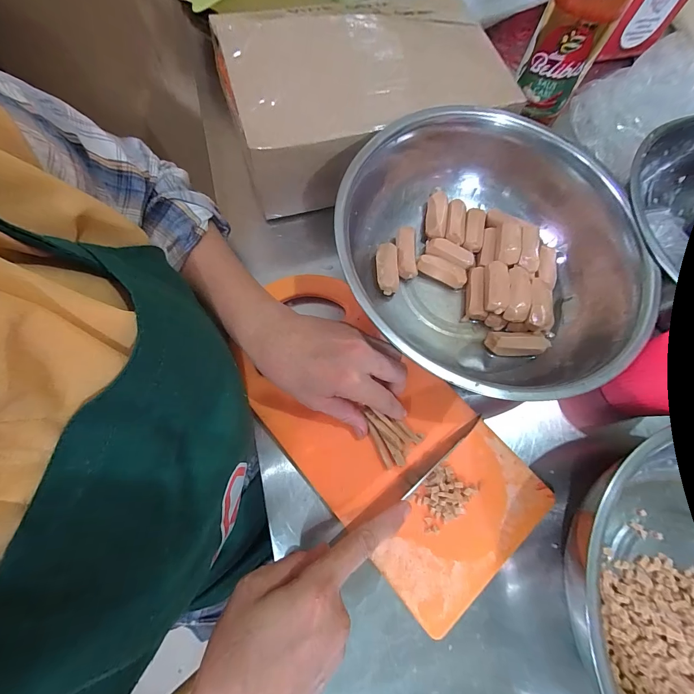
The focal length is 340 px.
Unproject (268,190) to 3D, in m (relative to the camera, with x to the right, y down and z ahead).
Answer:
(-0.076, -0.151, 0.324)

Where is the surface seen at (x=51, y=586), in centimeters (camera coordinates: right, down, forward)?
(-12.0, 9.7, 13.6)

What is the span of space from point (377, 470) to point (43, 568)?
204mm

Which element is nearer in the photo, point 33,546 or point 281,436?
point 33,546

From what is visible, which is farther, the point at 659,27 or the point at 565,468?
the point at 659,27

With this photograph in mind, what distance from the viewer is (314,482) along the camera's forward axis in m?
0.271

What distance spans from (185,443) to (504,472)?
244 mm

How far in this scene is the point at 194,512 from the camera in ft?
0.622

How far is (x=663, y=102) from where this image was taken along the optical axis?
40.8cm

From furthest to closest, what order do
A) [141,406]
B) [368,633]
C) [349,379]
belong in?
[368,633]
[349,379]
[141,406]

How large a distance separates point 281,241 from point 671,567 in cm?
44.8

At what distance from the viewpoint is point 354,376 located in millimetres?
222

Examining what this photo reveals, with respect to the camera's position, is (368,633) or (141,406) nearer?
(141,406)

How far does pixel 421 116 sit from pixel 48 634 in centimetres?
39.8

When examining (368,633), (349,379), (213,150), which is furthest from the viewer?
(213,150)

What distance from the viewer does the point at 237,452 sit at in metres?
0.229

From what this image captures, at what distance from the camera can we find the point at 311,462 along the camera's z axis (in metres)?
0.276

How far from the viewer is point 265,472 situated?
0.908 feet

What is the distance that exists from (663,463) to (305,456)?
306 mm

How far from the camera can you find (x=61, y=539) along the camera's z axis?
0.474 feet

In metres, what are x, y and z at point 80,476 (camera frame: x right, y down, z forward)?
(-0.124, 0.060, 0.155)

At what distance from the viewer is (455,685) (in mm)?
240

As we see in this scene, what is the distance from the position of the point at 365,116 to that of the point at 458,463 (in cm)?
30.4
